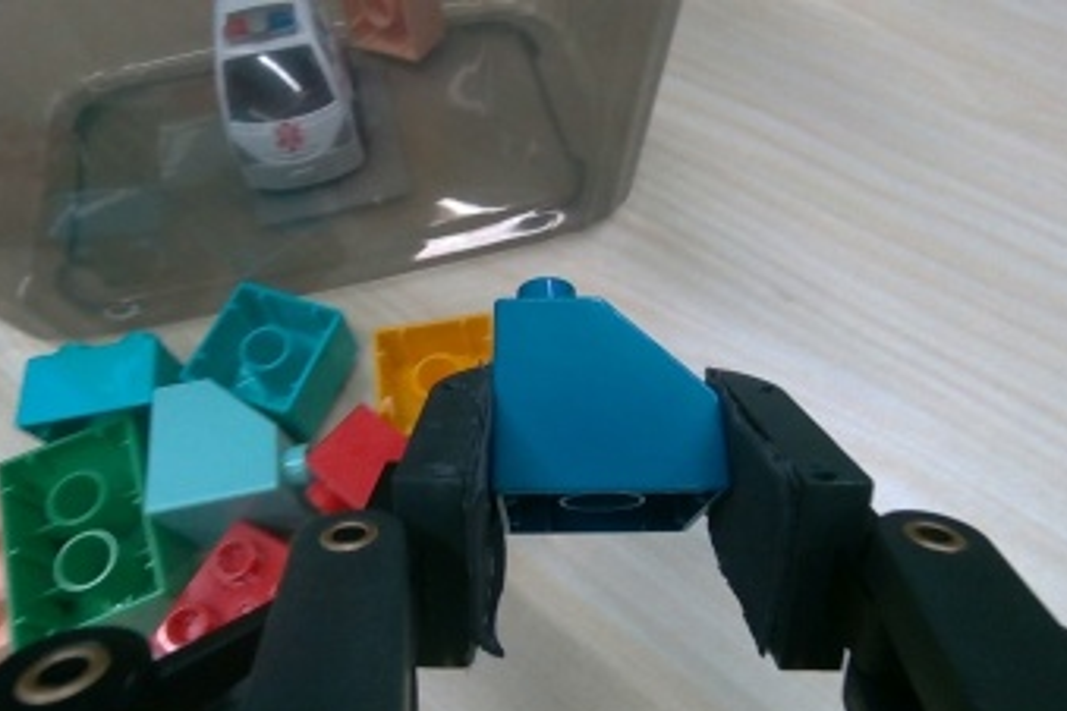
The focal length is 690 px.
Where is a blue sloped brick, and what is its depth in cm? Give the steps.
Position in the image: (593, 419)
Edges: (609, 306), (609, 530)
Span in pixels = 530 - 306 = 224 px
True span ≈ 3.3 cm
Depth = focal length * true span / span in pixels = 690 * 3.3 / 224 = 10.2 cm
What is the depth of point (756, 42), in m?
0.267
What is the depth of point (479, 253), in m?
0.219
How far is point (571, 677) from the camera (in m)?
0.159
